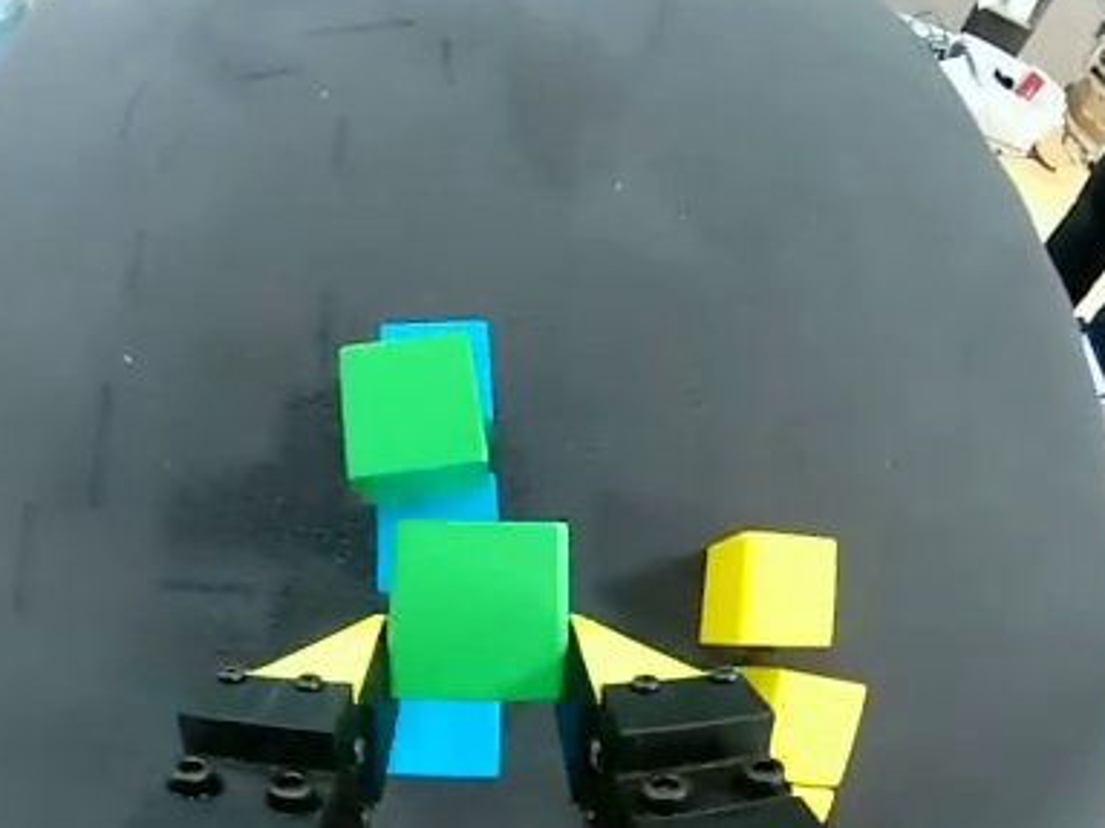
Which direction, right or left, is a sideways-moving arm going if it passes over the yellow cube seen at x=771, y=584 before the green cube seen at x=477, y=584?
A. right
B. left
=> B. left
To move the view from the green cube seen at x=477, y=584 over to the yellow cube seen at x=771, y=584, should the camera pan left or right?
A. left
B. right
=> B. right
